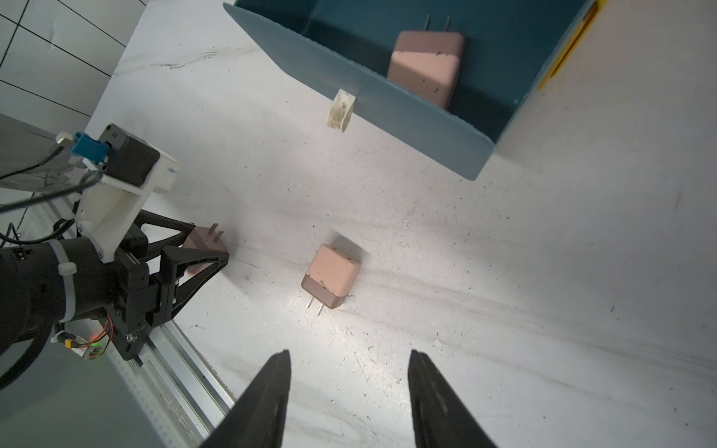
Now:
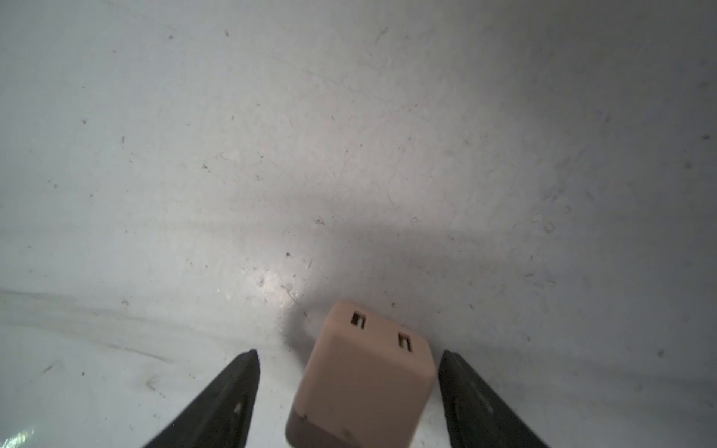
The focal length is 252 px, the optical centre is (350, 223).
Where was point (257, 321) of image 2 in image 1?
[300, 253]
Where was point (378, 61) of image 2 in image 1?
[359, 162]
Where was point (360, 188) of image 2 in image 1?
[347, 206]
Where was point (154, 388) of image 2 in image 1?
[252, 279]
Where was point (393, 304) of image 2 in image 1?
[353, 252]
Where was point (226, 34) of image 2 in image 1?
[309, 146]
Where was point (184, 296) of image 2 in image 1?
[273, 240]
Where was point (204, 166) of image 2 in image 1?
[292, 191]
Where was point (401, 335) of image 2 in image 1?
[351, 260]
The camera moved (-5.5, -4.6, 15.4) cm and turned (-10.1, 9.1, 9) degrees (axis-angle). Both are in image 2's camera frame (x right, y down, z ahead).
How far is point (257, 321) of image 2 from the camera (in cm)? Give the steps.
In image 1: (300, 253)
Lens distortion: small, but non-square pixels can throw off triangulation
Depth ~ 11.3 cm
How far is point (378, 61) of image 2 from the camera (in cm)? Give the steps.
In image 1: (359, 162)
Lens distortion: small, but non-square pixels can throw off triangulation
Depth ~ 9.5 cm
